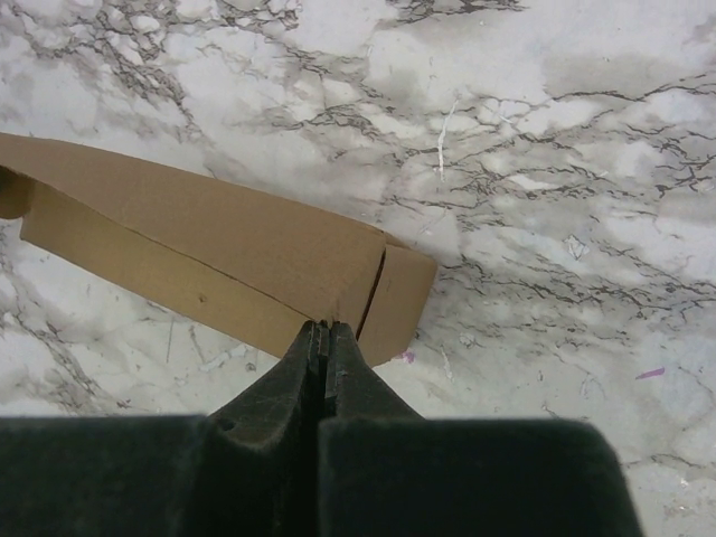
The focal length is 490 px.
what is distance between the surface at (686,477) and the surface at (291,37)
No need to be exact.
Around 298 millimeters.

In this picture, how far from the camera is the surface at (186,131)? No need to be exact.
Around 310 millimeters.

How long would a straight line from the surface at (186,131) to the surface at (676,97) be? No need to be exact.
Around 267 millimeters.

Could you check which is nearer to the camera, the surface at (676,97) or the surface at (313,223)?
The surface at (313,223).

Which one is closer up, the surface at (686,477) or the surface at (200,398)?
The surface at (686,477).

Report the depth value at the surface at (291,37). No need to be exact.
Around 278 millimeters.

